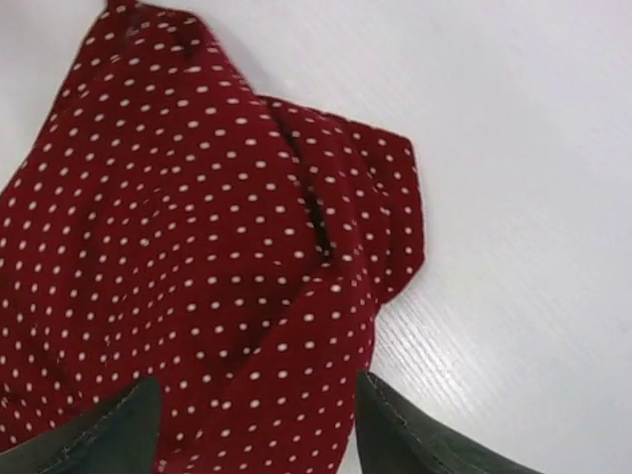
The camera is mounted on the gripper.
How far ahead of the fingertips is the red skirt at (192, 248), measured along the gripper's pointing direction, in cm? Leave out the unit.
12.0
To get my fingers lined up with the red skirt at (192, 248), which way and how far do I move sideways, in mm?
left: 38
